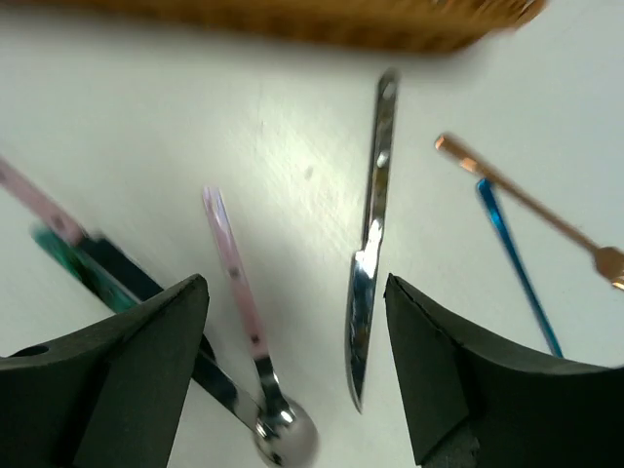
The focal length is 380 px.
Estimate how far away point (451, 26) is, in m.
0.213
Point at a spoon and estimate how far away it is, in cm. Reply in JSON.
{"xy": [285, 434], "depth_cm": 26.5}
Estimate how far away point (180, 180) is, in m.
0.244
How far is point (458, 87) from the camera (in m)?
0.260
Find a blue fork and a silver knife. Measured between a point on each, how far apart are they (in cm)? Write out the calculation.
Blue fork: at (484, 187), depth ≈ 26.9 cm
Silver knife: at (367, 257), depth ≈ 26.2 cm
Gap in the image plane ≈ 9.7 cm
Depth gap = 26.9 − 26.2 = 0.7 cm
Straight-line distance = √(gap in the image plane² + depth gap²) = √(9.7² + 0.7²) = 9.7 cm
